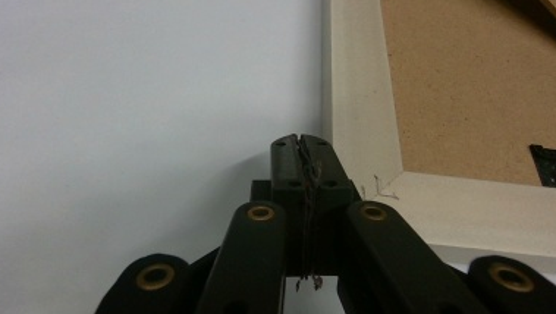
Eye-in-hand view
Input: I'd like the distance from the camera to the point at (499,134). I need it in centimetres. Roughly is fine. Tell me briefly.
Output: The distance between the lens and the point at (499,134) is 14cm.
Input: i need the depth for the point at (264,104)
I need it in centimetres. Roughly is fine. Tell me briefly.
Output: The point at (264,104) sits 13cm from the camera.
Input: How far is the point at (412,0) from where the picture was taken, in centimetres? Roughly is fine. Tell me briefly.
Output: Measured from the camera, the point at (412,0) is 18cm away.
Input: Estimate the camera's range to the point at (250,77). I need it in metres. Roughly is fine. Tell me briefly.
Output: Seen from the camera, the point at (250,77) lies at a depth of 0.14m.
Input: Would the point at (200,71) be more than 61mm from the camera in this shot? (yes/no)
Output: yes
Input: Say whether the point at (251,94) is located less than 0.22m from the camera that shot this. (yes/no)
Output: yes
